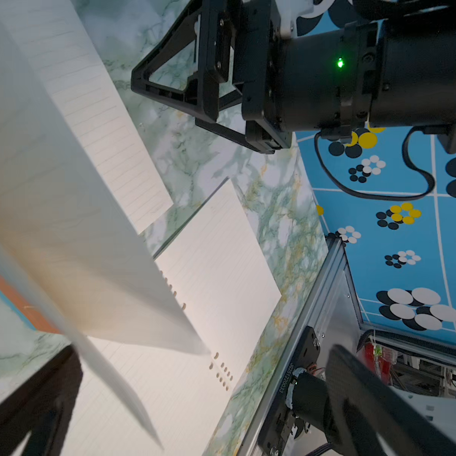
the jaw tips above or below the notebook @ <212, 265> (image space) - below
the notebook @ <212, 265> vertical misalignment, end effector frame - 102mm down
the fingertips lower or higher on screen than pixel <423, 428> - higher
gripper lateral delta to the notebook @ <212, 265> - 19mm to the right
